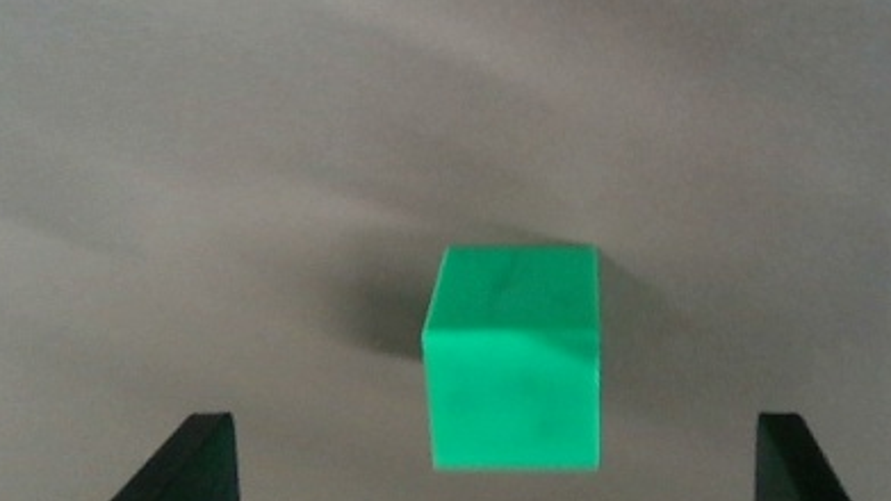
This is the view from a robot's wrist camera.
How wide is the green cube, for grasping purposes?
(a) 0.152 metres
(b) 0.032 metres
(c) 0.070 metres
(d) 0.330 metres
(b)

